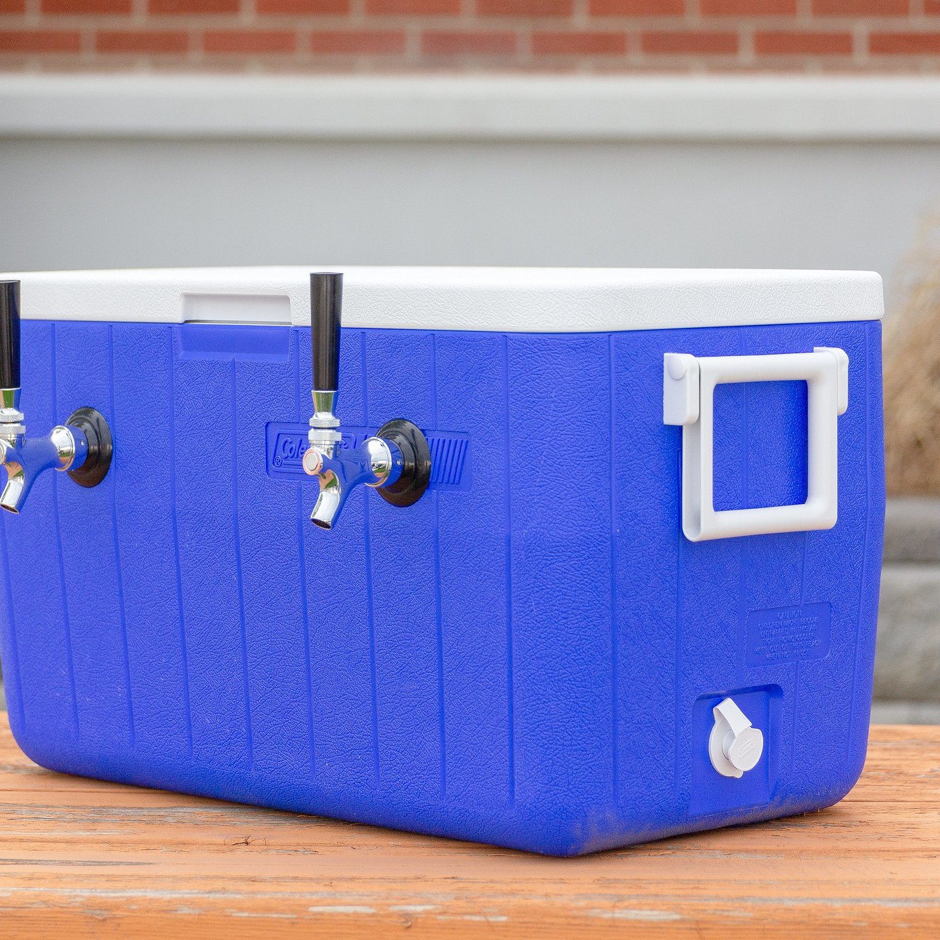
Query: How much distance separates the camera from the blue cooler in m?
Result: 1.99 meters
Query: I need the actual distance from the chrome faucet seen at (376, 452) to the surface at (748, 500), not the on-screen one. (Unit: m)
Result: 0.29 meters
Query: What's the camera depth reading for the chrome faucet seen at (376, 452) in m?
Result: 1.98 meters
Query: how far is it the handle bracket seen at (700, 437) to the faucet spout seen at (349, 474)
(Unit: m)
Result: 0.26 meters
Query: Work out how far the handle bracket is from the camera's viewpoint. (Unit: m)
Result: 1.96 meters
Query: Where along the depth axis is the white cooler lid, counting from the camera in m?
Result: 1.97 meters
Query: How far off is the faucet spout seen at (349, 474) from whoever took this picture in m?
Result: 1.98 meters
